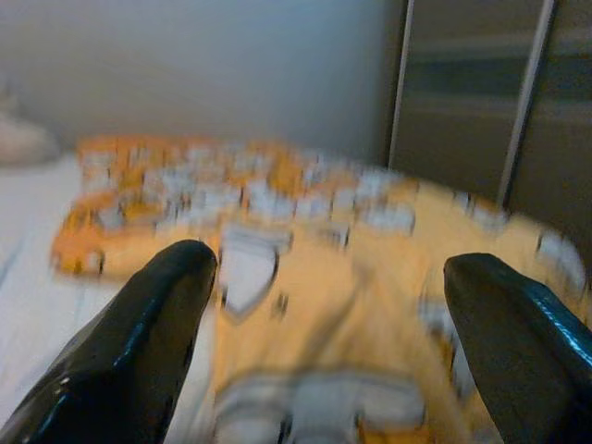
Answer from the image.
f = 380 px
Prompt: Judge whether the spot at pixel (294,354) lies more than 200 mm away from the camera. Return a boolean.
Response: true

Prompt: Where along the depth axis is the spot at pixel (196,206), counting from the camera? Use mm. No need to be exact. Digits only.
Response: 773

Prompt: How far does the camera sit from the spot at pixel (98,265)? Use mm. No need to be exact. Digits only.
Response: 531

